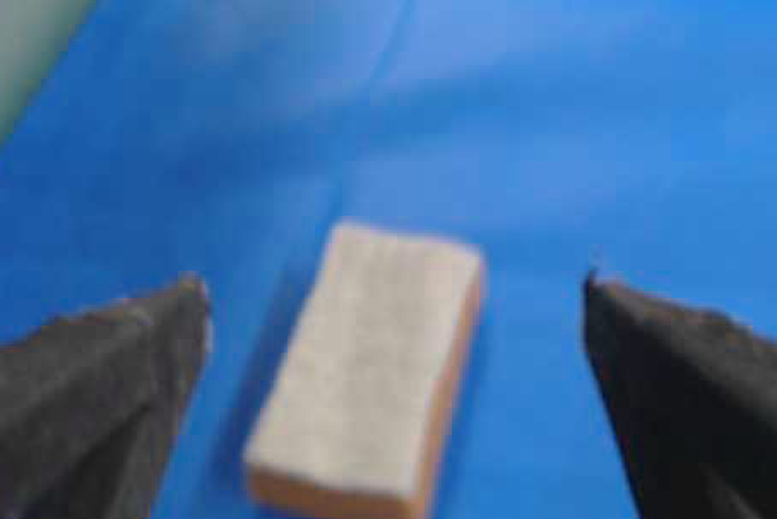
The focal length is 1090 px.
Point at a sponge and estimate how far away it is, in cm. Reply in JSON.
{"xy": [368, 372], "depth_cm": 33.9}
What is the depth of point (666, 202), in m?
0.424
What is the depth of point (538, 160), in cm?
44.6
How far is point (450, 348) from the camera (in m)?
0.346
